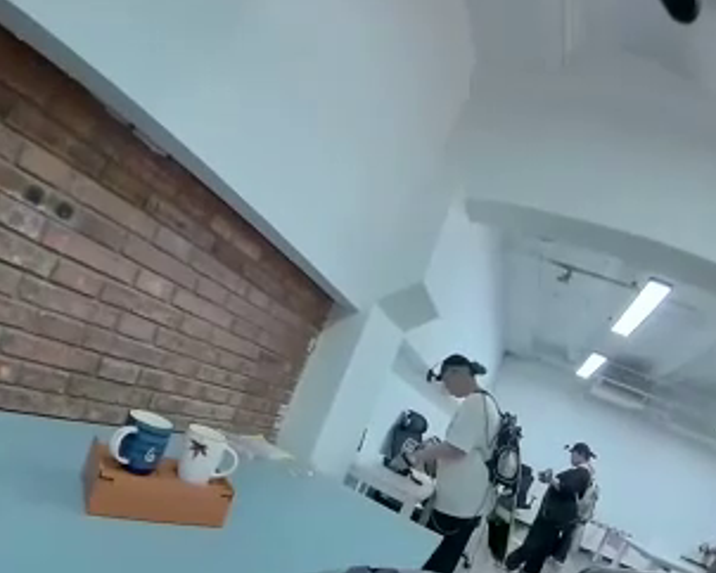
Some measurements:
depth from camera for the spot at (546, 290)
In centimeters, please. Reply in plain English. It's roughly 398 centimetres from the lens.
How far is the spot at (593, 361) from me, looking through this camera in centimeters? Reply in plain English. About 462 centimetres.
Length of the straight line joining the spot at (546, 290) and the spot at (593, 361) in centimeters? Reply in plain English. Around 172 centimetres, point to point.
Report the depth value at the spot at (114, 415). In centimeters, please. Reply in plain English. Around 78 centimetres.
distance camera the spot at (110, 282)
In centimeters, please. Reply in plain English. Depth: 76 centimetres.
